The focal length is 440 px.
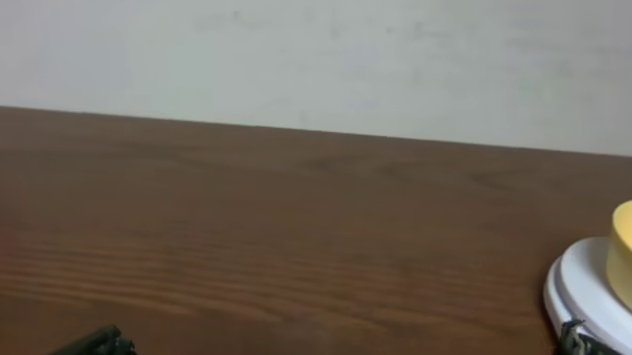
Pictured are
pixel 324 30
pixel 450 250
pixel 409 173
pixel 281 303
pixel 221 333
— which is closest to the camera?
pixel 221 333

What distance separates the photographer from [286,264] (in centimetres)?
36.6

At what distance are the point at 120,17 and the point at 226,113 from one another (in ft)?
0.554

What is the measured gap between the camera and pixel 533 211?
45.5 cm

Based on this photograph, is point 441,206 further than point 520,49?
No

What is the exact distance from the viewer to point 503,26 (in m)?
0.534

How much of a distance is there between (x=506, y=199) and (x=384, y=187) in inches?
5.31

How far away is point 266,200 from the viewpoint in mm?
451

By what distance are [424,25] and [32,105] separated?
53.5 centimetres

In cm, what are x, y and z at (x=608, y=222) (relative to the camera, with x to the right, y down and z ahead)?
(30.8, 4.7, 44.1)

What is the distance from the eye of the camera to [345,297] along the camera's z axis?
1.096ft

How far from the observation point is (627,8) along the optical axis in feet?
1.679

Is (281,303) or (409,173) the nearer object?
(281,303)

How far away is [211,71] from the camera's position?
1.940 ft

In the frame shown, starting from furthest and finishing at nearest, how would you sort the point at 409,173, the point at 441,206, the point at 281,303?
the point at 409,173 > the point at 441,206 > the point at 281,303

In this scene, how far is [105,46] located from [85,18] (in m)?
0.038

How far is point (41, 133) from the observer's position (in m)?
0.564

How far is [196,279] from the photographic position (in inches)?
13.61

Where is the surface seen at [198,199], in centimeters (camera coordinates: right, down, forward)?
(-11.6, 2.2, 44.8)

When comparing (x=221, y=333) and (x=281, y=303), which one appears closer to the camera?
(x=221, y=333)

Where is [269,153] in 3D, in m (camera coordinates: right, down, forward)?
(-0.056, -0.029, 0.547)

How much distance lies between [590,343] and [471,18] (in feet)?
1.713

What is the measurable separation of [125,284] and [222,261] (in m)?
0.073
